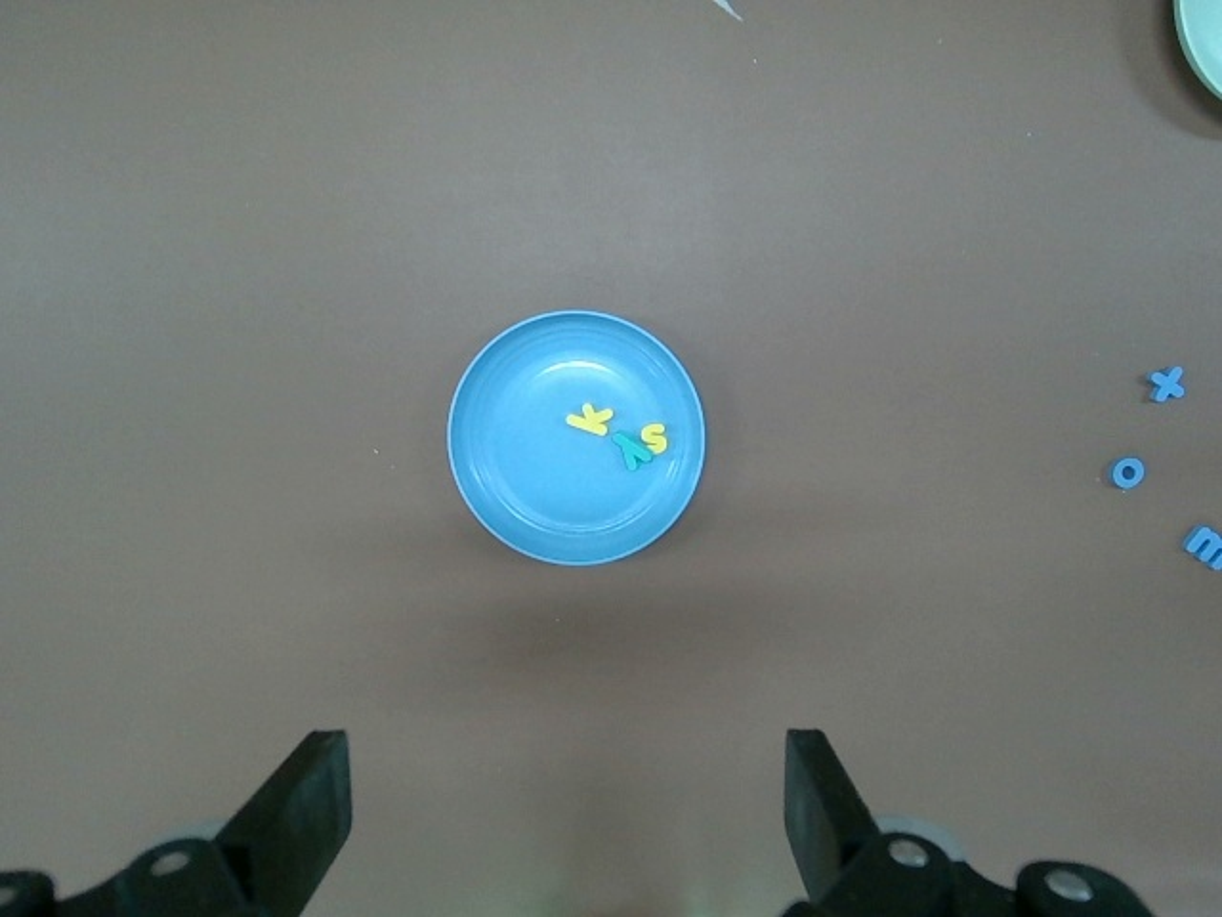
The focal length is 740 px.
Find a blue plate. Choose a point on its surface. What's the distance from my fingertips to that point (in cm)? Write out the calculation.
Where the fingertips would meet: pixel (570, 746), depth ≈ 16.4 cm
Blue plate: pixel (522, 469), depth ≈ 58.7 cm
Ahead = object depth - fingertip depth = 58.7 - 16.4 = 42.3 cm
Right of the fingertips ≈ -6.4 cm
Down from the fingertips ≈ -6.1 cm
Total distance = √(ahead² + right² + down²) = √(42.3² + (-6.4)² + (-6.1)²) = 43.2 cm
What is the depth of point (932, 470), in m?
0.594
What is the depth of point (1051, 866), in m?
0.099
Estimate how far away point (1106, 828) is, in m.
0.645
